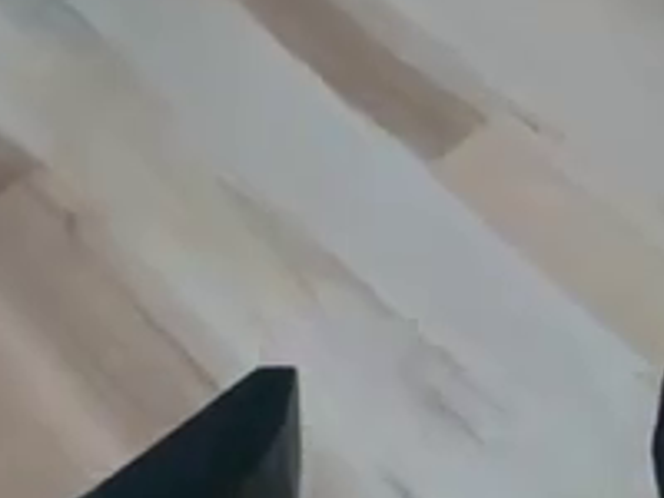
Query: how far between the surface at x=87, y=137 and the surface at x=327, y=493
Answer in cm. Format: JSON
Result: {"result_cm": 14.7}
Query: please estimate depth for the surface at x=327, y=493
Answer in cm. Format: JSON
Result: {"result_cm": 29.7}
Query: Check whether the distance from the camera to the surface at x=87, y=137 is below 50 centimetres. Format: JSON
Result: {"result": true}
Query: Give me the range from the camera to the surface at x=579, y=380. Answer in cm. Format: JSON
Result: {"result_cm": 31.5}
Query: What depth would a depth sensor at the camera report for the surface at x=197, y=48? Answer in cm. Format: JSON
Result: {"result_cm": 38.5}
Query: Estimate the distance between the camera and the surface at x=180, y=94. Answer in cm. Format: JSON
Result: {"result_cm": 37.4}
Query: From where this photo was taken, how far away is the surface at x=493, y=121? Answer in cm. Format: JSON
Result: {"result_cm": 36.7}
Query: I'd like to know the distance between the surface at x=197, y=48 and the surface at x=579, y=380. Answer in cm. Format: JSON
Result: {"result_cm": 17.7}
